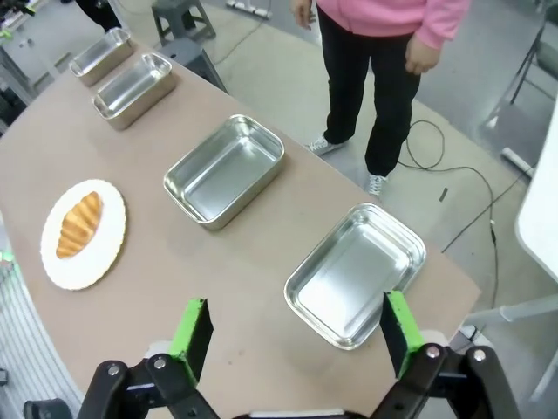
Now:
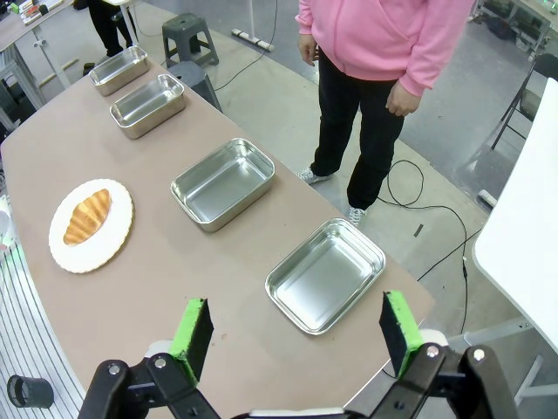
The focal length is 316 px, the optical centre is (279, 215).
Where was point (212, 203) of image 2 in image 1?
[215, 195]
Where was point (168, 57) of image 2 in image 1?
[162, 36]
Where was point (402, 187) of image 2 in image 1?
[422, 149]
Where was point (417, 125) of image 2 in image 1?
[430, 81]
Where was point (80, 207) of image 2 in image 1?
[69, 216]
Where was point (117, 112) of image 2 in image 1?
[101, 102]
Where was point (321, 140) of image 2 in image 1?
[332, 105]
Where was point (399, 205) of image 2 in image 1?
[421, 168]
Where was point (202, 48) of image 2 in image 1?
[197, 23]
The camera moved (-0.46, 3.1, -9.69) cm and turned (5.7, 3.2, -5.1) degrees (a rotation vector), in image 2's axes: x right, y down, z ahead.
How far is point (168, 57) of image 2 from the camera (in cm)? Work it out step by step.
In image 1: (162, 36)
Lens distortion: too large to triangulate
Depth by eye: about 228.1 cm
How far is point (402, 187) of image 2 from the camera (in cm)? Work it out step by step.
In image 1: (422, 149)
Lens distortion: too large to triangulate
Depth by eye: about 171.2 cm
